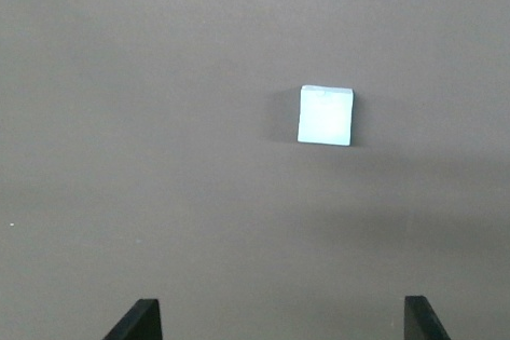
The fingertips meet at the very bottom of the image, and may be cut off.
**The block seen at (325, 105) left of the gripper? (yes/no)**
no

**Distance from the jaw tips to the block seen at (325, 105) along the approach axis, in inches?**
12.2 in from the fingertips.

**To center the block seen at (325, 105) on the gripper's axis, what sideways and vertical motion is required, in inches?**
The gripper should go 1.0 in to the right and 4.1 in up.

